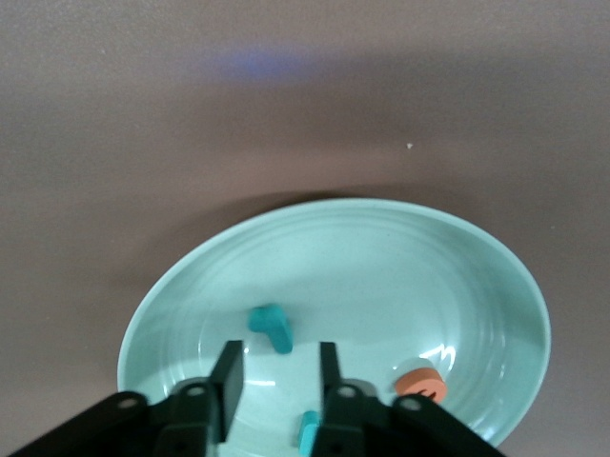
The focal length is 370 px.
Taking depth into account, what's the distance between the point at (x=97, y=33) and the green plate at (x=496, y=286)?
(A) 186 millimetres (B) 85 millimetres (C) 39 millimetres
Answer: A
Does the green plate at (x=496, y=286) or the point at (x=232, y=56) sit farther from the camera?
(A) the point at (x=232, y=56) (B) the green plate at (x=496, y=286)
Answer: B
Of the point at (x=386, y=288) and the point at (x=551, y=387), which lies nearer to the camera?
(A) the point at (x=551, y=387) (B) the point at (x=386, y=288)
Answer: B
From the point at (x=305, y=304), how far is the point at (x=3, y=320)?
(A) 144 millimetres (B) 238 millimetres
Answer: A
